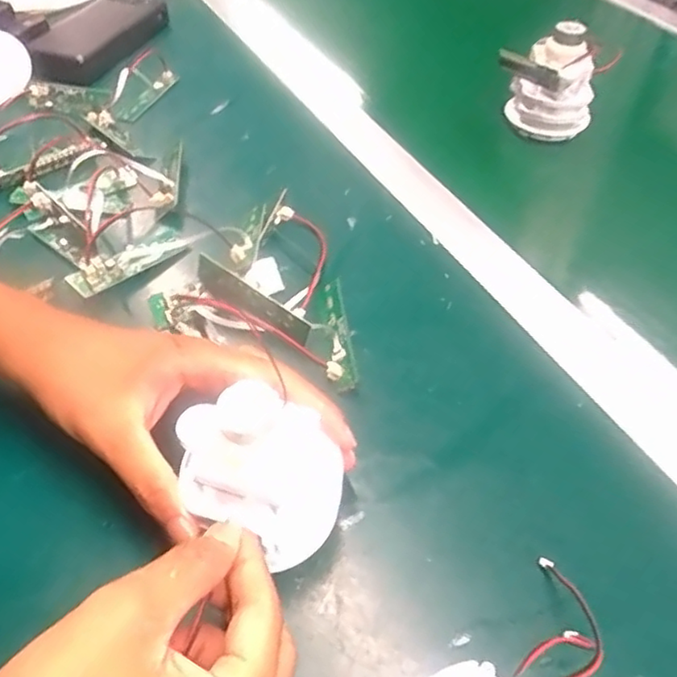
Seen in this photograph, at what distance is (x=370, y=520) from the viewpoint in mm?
302

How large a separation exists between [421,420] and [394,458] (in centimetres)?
2.7

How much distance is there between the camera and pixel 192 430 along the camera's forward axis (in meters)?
0.27

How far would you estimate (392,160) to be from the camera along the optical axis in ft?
1.69

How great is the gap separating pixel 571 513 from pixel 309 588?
5.20 inches

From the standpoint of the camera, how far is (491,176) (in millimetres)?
651

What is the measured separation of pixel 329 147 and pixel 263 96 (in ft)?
0.32

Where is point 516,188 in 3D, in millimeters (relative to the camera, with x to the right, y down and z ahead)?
(177, -150, 626)

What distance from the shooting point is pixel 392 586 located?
0.28 meters

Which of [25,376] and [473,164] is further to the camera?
[473,164]

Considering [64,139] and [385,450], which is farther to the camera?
[64,139]

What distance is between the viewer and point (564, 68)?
455mm

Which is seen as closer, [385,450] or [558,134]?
[385,450]

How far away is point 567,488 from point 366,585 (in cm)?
11.1

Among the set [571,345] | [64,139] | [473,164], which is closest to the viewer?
[571,345]

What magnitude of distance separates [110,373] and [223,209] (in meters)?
0.20

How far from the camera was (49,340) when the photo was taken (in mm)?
295

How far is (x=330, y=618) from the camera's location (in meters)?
0.27

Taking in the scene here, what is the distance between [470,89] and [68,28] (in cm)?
38.7

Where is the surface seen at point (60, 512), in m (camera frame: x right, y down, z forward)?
(-0.136, 0.085, 0.309)

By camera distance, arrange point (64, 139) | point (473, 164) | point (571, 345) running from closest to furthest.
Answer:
point (571, 345) < point (64, 139) < point (473, 164)

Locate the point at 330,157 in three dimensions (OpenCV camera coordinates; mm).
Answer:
(-7, -144, 501)

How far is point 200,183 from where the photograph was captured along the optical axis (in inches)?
19.03
